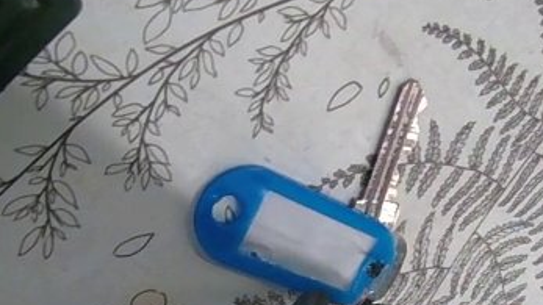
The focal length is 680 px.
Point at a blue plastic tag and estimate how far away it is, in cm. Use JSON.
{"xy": [279, 233], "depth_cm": 14.1}
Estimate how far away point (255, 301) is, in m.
0.150
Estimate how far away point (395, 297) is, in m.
0.169
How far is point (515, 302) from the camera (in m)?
0.191
